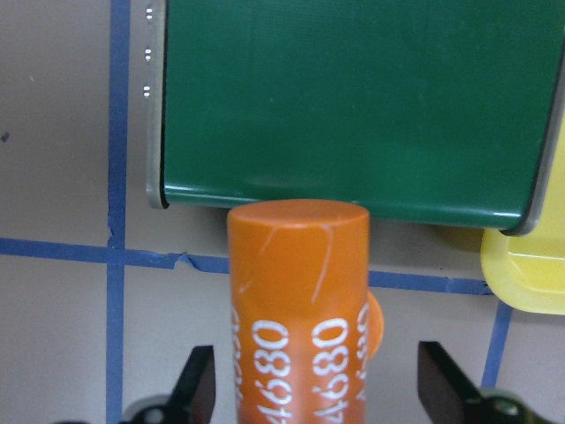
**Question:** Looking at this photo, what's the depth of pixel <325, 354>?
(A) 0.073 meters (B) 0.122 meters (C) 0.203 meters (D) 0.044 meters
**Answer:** (B)

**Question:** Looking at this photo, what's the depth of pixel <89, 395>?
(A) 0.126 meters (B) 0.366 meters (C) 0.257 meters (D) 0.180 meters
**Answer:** (C)

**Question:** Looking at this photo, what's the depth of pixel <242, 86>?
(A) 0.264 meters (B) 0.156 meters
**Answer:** (B)

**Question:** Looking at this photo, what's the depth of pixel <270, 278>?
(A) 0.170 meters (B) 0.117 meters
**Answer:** (B)

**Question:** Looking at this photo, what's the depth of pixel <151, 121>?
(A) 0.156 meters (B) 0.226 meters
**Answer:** (A)

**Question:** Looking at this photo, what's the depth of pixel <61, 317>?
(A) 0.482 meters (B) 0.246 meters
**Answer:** (B)

